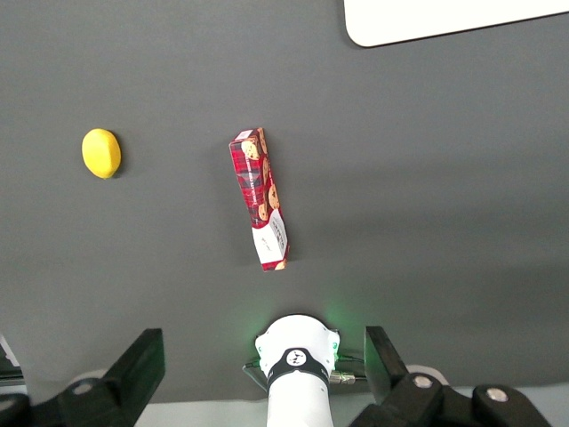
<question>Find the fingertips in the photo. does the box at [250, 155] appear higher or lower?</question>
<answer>higher</answer>
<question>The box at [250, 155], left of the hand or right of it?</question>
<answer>left</answer>
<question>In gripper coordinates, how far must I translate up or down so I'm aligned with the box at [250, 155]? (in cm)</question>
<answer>up 8.6</answer>
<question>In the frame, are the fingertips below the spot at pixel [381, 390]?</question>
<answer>no</answer>
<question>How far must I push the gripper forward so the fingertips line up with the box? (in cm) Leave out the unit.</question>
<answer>37.9</answer>
